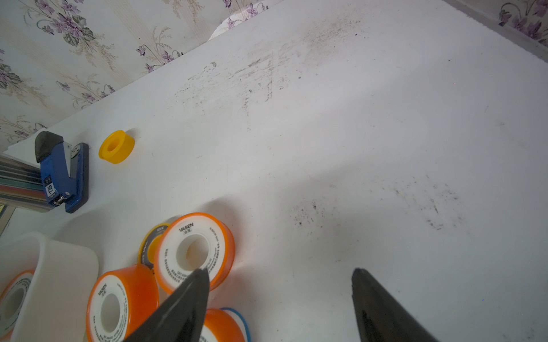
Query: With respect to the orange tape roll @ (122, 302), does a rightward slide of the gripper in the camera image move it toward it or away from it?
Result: away from it
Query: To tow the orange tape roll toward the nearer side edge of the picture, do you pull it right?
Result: no
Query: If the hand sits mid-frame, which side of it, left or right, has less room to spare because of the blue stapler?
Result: left
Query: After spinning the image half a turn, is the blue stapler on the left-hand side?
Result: no
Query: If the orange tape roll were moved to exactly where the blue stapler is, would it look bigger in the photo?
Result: no
